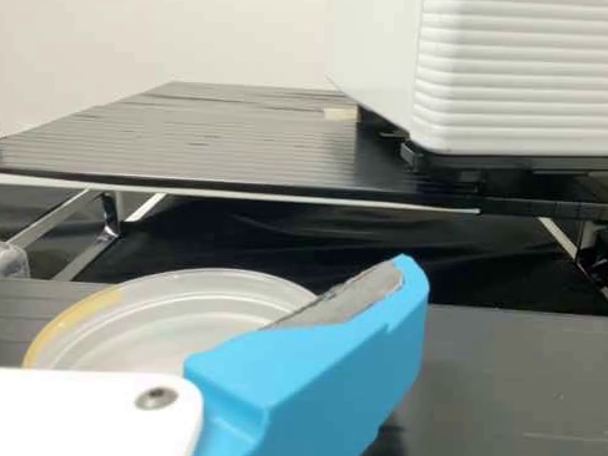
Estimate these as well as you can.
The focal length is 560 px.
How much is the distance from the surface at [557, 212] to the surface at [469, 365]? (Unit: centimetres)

around 22.5 centimetres

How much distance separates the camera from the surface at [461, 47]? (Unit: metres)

around 0.294 metres

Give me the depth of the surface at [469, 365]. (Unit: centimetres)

around 19.4 centimetres

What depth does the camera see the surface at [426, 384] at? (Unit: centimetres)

around 18.3 centimetres

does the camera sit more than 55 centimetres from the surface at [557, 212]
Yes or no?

no

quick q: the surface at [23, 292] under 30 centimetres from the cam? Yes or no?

yes

